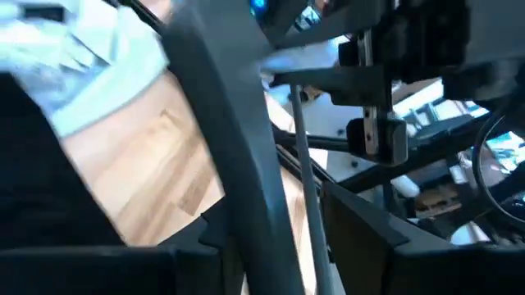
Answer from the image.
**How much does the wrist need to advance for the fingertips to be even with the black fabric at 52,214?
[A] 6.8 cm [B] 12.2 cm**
[B] 12.2 cm

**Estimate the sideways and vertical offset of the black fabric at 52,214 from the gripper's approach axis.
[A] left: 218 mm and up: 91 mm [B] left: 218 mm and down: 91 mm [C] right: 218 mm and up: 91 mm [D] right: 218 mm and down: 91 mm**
[B] left: 218 mm and down: 91 mm

